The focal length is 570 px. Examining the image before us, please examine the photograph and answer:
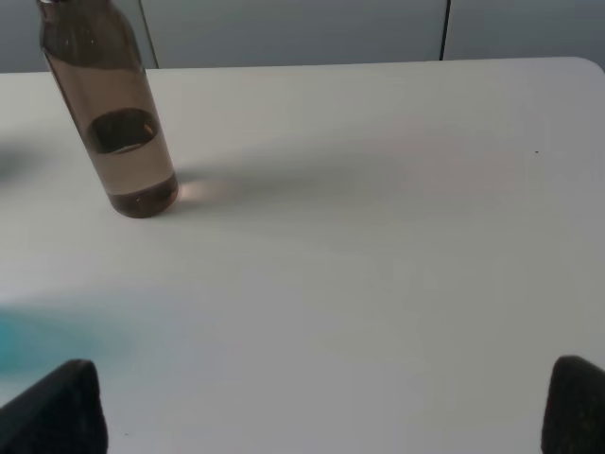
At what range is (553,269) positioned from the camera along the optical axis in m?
0.45

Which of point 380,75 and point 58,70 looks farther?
point 380,75

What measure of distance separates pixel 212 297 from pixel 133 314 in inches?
2.30

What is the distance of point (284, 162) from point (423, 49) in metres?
0.35

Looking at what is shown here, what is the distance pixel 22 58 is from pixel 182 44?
22.9 centimetres

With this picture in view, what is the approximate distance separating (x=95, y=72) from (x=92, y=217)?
153 mm

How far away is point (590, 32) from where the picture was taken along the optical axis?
0.77m

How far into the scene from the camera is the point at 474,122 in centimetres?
57.0

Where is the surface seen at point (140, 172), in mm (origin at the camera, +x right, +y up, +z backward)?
(-130, 44, -459)

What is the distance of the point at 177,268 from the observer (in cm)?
45.8

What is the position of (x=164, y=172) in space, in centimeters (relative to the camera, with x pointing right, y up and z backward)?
(-11.6, 4.6, -47.8)

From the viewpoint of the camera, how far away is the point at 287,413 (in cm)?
36.7

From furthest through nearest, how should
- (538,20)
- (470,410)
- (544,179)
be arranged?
(538,20)
(544,179)
(470,410)

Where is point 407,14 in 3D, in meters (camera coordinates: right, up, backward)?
(0.132, 0.271, -0.739)

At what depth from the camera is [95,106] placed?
0.41 m

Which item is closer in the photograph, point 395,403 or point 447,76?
point 395,403

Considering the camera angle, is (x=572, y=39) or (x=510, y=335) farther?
(x=572, y=39)

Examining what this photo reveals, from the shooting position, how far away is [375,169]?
1.742ft

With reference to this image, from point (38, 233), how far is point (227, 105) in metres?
0.22

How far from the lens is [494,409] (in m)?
0.36

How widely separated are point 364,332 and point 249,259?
0.11 meters

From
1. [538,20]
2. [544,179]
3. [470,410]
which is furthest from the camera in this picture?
[538,20]

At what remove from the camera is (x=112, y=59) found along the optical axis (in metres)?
0.39
